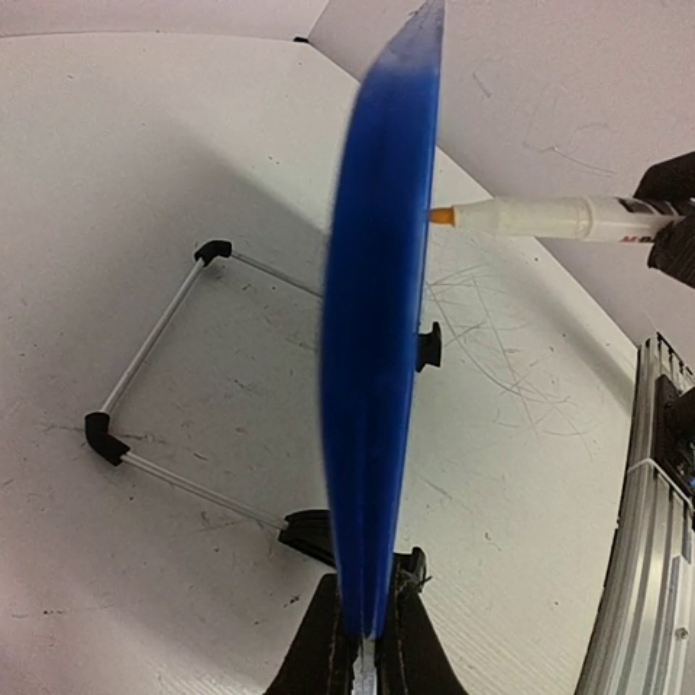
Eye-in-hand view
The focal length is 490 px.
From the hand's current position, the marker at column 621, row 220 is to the right.
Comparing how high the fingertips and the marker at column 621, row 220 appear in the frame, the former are lower.
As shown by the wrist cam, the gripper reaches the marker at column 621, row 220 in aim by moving up.
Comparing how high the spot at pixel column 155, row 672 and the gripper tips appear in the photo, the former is lower.
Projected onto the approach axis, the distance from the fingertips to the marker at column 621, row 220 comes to 3.3 cm.
